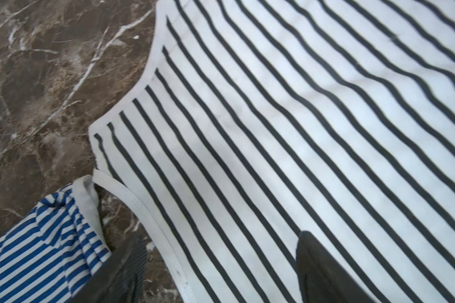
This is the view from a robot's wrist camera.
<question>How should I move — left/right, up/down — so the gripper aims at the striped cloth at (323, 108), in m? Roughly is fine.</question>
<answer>Right: 0.09 m and up: 0.01 m</answer>
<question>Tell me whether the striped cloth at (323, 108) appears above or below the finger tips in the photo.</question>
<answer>Above</answer>
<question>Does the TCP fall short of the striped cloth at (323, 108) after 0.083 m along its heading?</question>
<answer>Yep</answer>
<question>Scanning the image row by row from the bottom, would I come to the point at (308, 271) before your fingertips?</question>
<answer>Yep</answer>
